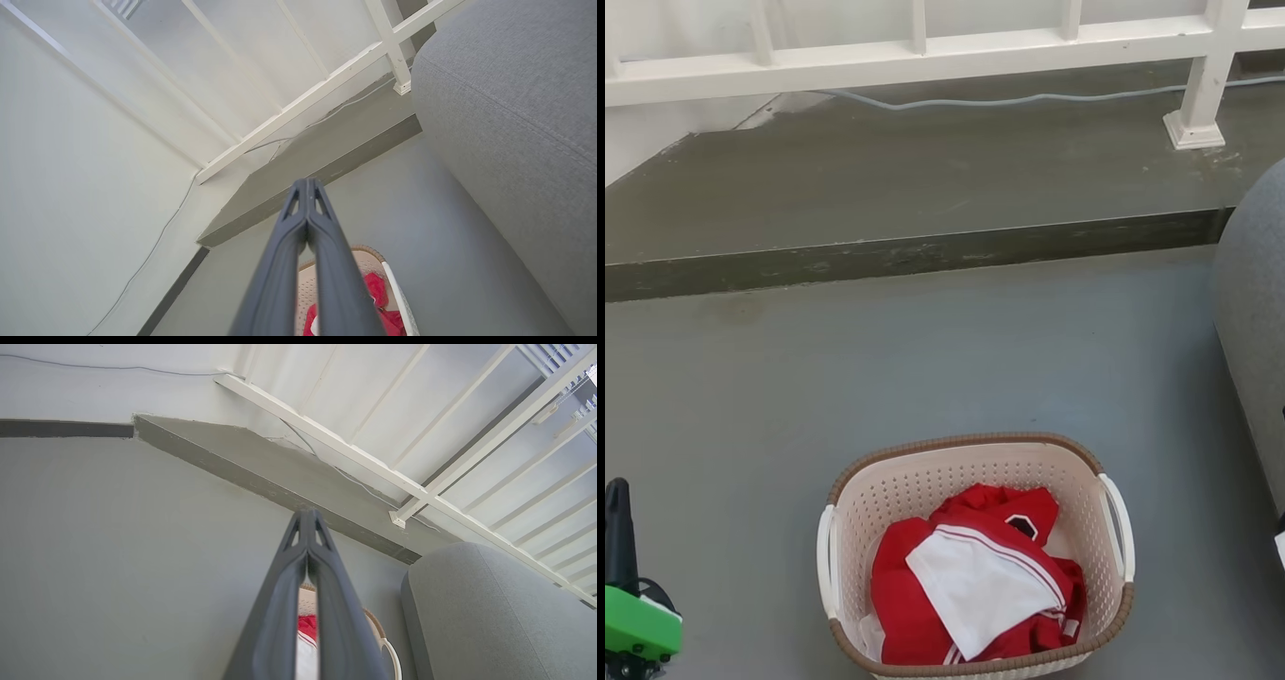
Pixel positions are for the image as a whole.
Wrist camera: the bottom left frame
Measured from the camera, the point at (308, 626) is 0.468 m away.
